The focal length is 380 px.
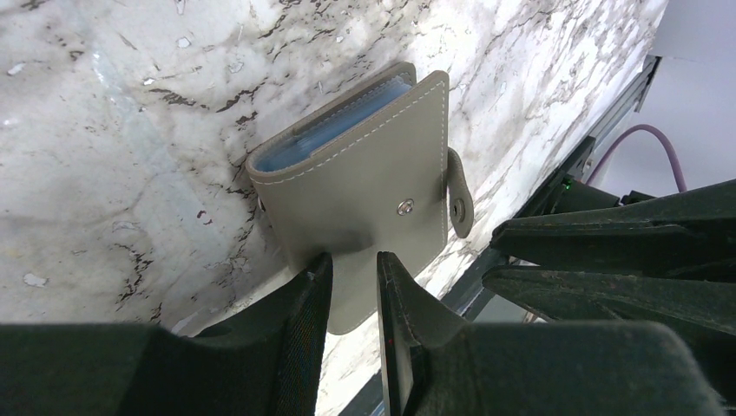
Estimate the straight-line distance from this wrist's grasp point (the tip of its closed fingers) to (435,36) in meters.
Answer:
0.097

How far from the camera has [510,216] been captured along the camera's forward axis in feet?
1.180

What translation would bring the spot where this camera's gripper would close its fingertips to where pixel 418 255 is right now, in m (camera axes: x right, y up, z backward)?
(0.031, -0.003, -0.038)

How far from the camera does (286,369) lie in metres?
0.071

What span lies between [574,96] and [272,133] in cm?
32.3

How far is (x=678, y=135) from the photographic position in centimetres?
58.7

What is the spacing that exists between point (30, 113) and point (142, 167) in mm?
23

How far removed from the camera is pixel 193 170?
0.102 m

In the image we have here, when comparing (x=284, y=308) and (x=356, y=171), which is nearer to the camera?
(x=284, y=308)

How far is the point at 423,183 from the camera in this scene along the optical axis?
152mm

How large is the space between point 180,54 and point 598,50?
1.194 ft

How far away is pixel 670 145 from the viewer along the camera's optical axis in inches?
23.67

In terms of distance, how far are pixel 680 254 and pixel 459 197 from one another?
0.078 m

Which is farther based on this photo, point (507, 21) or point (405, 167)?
point (507, 21)

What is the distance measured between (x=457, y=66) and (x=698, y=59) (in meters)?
0.553

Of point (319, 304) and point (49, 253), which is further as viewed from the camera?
point (319, 304)

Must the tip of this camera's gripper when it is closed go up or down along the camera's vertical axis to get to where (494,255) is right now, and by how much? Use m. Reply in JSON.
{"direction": "down", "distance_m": 0.024}

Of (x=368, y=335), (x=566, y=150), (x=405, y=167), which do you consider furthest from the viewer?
(x=566, y=150)

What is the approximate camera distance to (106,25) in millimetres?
75

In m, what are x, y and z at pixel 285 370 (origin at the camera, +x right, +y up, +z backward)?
(-0.016, -0.029, -0.069)

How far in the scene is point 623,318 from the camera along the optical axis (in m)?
0.118

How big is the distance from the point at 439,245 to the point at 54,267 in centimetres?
15.4

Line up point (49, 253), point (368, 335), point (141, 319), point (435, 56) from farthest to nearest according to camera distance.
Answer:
point (368, 335)
point (435, 56)
point (141, 319)
point (49, 253)

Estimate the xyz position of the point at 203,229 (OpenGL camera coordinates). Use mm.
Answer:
(-51, -5, -113)

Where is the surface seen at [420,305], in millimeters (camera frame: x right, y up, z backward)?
(12, -22, -89)

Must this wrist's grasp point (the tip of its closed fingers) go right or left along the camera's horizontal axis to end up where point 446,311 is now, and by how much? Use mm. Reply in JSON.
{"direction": "right", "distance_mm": 25}

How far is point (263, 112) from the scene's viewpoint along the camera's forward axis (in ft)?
0.363
